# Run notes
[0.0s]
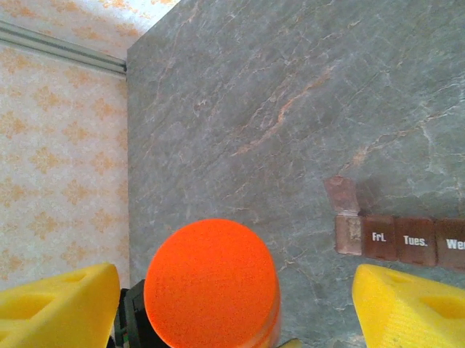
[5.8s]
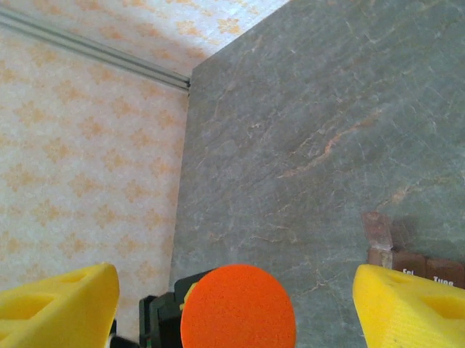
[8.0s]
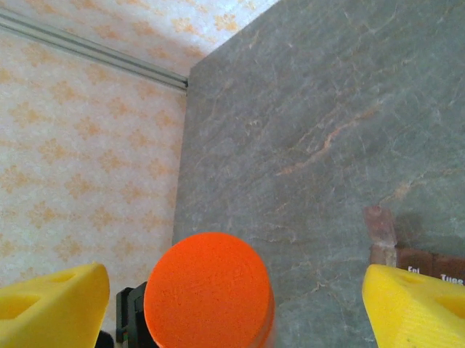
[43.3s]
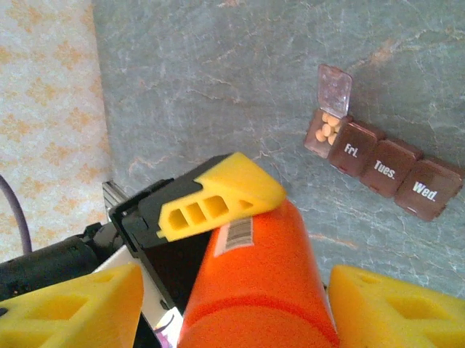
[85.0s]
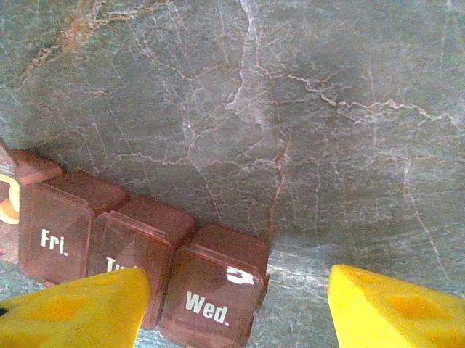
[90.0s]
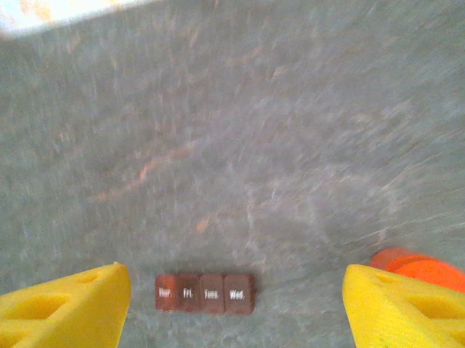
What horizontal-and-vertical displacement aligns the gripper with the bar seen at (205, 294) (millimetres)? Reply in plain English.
Needs 33 mm left and 178 mm down to point at the bar seen at (205, 294).
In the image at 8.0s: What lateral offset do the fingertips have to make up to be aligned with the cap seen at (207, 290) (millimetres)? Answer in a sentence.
It's 11 mm left.
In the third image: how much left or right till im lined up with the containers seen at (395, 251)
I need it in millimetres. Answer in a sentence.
My estimate is 152 mm right.
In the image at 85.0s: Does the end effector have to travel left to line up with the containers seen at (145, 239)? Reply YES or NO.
YES.
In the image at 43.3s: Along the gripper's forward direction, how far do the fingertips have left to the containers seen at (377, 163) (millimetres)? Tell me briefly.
122 mm forward.
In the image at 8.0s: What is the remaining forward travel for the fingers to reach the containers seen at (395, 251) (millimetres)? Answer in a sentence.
The containers seen at (395, 251) are 138 mm ahead.
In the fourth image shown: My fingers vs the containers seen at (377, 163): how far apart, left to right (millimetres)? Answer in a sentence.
It comes to 105 mm right.
